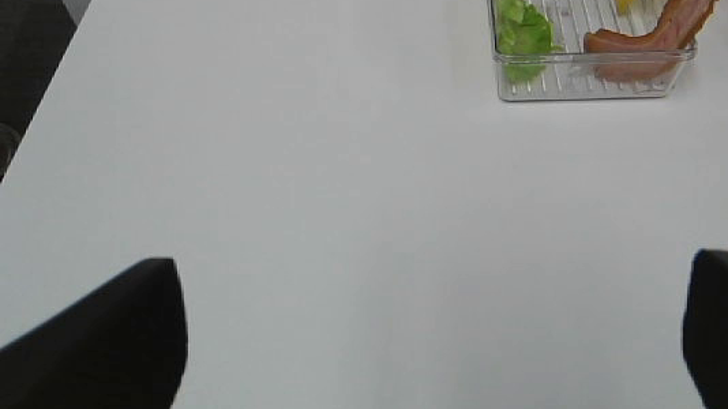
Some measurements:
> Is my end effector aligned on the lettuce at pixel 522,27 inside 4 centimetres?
No.
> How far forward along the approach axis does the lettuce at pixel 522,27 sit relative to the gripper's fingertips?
It's 368 millimetres.
